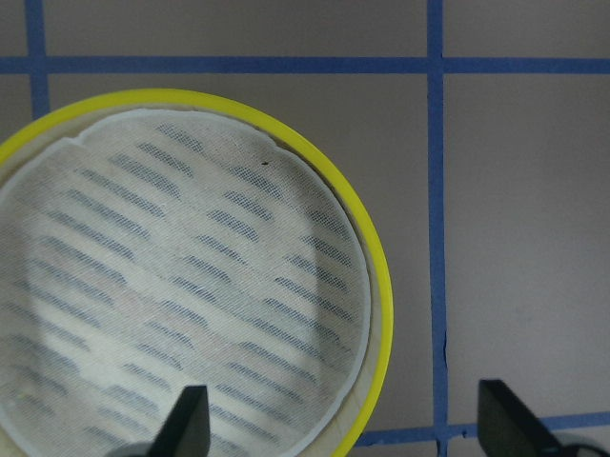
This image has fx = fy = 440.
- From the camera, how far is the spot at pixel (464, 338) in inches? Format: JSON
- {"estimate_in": 11.3}
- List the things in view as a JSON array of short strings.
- ["round yellow-rimmed dish", "whitish striped lining", "grey tiled surface with blue lines", "dark gripper fingers"]
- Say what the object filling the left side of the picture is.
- It is a round, shallow dish or tray with a yellow rim and a whitish, striped lining.
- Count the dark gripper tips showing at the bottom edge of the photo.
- Two
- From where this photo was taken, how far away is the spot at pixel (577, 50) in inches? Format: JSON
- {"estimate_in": 10.9}
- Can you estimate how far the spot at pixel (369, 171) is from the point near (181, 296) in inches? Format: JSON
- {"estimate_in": 5.2}
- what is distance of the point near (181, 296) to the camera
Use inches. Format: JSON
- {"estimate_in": 9.7}
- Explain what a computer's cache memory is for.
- It keeps frequently used data close to the processor so that it can be reached faster.
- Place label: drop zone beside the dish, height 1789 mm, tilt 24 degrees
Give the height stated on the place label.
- 1789 mm
